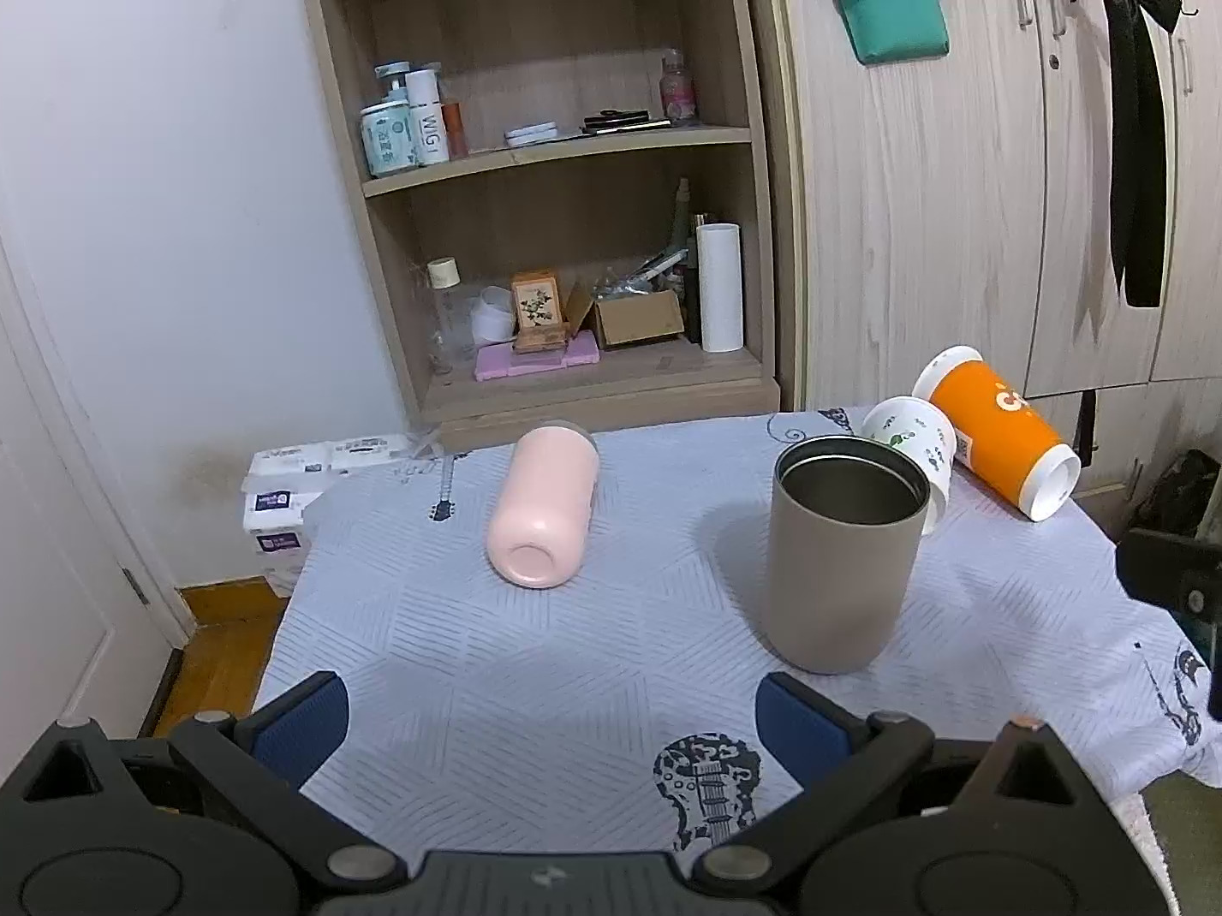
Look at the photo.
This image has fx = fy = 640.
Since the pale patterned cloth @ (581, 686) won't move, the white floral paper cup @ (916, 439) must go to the left in the image to meet it.
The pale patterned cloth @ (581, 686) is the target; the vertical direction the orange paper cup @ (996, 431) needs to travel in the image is down.
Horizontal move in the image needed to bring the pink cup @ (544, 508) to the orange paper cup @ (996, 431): right.
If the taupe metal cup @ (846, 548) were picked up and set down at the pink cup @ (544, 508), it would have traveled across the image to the left.
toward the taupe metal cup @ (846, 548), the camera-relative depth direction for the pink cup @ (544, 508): closer
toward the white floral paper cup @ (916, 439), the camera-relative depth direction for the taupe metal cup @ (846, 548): farther
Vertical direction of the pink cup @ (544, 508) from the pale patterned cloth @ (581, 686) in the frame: up
